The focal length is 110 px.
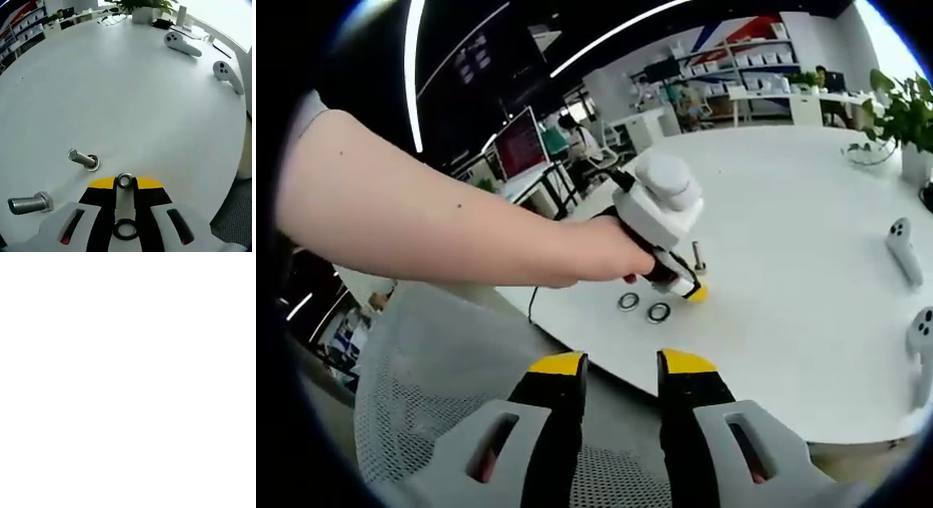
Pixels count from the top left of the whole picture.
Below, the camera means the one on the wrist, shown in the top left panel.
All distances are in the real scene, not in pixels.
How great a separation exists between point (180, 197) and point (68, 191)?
14.6cm

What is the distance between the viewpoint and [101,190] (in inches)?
2.97

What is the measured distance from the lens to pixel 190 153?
13.6 centimetres

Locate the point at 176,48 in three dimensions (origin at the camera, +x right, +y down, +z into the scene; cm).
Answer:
(16.1, -24.6, 26.1)

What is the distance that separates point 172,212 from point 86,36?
56.0 cm

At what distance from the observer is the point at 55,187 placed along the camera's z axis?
0.112m

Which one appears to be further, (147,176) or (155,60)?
(155,60)

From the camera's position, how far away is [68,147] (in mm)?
139

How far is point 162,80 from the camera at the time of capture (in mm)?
197

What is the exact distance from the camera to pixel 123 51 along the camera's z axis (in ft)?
0.823

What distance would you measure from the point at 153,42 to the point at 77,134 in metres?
0.369

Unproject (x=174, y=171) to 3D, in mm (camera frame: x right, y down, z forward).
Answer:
(63, 58, 126)

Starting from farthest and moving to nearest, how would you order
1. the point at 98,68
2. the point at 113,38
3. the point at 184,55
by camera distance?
the point at 113,38
the point at 184,55
the point at 98,68

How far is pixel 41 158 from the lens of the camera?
0.129 meters

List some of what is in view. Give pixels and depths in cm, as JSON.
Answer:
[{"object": "small washer", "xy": [125, 181], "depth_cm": 12.2}, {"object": "white table", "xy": [126, 99], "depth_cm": 17.4}, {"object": "threaded bolt", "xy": [82, 159], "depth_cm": 8.8}]

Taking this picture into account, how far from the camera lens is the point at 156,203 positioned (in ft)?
0.207

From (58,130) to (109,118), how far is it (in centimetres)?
8.2

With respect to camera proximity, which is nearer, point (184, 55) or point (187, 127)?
point (187, 127)
